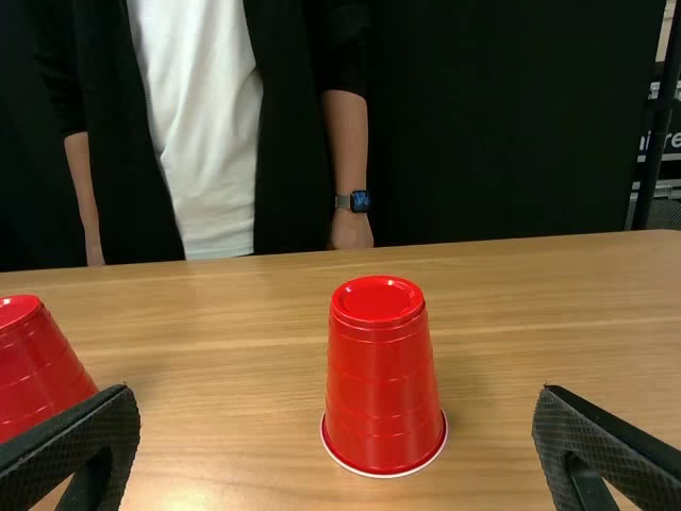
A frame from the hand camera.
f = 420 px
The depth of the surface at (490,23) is 57 cm.
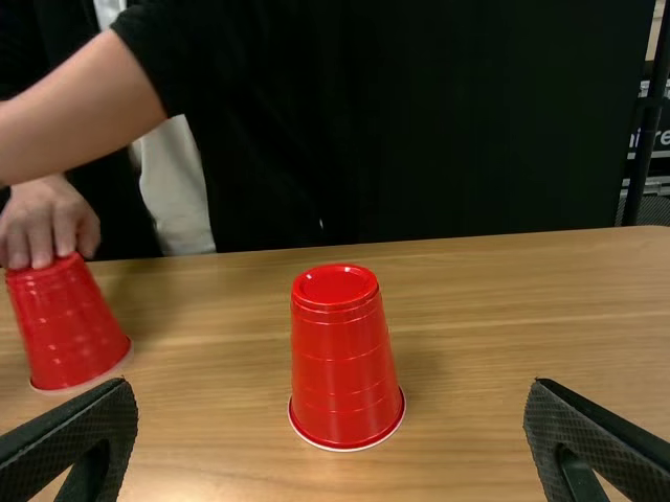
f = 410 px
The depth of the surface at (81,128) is 34 cm.
